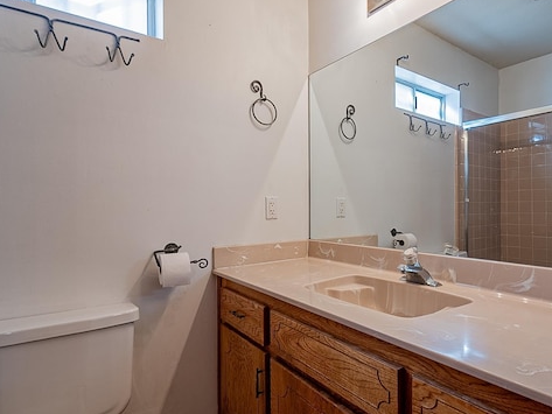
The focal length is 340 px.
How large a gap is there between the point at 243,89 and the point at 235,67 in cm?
11

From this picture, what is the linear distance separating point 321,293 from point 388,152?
0.82 meters

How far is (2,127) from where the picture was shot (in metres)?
1.26

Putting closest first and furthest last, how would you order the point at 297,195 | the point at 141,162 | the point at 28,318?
the point at 28,318
the point at 141,162
the point at 297,195

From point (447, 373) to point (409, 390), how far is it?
12cm

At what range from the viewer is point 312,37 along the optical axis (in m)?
1.94

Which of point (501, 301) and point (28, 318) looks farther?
point (28, 318)

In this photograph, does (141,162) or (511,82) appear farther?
(141,162)

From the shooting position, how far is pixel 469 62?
1278mm

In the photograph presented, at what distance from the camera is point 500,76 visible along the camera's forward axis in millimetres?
1163

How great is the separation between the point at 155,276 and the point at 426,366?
1.16 metres

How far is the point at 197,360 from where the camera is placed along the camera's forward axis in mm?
1623

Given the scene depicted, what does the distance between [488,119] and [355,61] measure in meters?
0.79

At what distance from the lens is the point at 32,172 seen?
130cm

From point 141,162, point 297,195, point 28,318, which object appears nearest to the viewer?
point 28,318

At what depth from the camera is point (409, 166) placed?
156cm

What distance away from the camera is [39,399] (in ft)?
3.73

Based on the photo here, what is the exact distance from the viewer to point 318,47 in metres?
1.90

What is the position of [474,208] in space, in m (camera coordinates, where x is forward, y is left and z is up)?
(1.27, -0.78, 0.00)

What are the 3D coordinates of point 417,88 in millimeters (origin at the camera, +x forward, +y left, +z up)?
(1510, -654, 547)

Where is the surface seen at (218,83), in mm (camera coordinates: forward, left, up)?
(1672, 265, 592)

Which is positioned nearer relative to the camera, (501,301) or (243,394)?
(501,301)

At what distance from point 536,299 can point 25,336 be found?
158 cm
